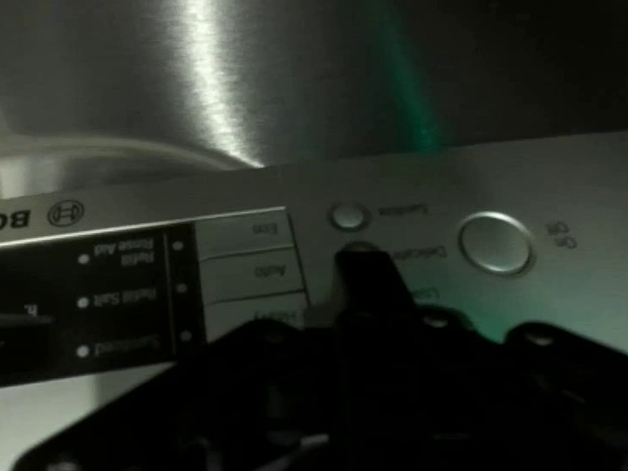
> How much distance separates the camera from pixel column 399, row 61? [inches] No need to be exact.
11 in.
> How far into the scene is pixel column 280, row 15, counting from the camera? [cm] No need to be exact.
32 cm.
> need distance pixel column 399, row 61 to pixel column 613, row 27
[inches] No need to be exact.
4 in.
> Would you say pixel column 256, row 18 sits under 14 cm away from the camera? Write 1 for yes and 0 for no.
0
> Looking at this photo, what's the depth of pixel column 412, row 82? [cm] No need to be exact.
28 cm.
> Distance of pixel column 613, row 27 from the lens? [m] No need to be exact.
0.31 m.
